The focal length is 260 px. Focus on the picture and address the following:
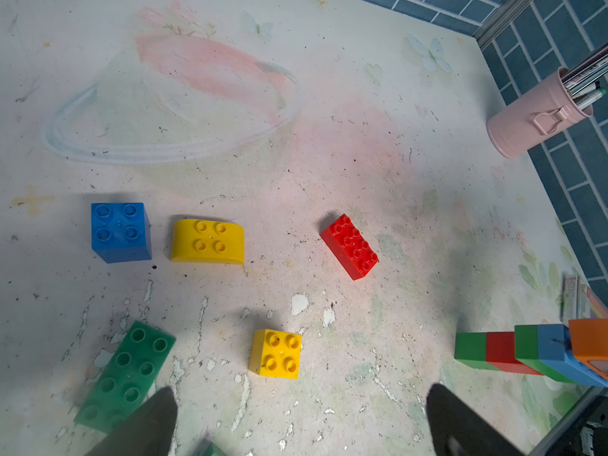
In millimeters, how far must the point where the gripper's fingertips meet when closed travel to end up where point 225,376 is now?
147

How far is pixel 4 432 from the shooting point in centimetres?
15.1

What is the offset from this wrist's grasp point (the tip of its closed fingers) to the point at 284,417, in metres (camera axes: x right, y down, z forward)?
(-0.016, 0.100, 0.124)

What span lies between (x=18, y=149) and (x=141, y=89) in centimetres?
11.4

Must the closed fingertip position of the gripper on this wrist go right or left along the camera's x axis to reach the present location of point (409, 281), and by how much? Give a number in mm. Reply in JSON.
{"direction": "right", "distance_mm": 134}

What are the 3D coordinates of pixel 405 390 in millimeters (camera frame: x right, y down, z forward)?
(111, 167, 271)

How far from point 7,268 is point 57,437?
115mm

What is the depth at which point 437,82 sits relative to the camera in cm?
51.9

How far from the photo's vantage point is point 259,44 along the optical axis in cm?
35.5

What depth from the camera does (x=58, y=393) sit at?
166mm

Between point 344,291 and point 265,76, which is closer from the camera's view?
point 344,291

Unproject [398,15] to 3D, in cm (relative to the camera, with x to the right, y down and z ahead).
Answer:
(19.0, -39.8, 54.4)

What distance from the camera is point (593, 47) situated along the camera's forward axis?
0.549 meters

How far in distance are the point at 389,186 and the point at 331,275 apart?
16.1 cm

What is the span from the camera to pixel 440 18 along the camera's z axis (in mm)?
626

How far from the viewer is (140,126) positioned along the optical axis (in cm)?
25.3

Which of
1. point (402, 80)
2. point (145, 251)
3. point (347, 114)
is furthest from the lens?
point (402, 80)

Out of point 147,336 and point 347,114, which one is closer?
point 147,336

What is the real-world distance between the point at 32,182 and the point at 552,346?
0.466 meters

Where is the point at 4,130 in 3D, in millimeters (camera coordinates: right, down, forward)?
(-242, -74, 209)

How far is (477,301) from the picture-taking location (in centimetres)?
36.2

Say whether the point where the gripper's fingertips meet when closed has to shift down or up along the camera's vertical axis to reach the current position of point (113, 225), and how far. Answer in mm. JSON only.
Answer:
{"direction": "up", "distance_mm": 57}

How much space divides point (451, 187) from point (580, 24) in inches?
19.33

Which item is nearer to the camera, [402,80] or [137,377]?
[137,377]

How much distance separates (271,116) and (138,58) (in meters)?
0.146

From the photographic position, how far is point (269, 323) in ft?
0.779

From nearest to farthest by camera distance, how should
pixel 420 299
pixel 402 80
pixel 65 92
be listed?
pixel 65 92, pixel 420 299, pixel 402 80
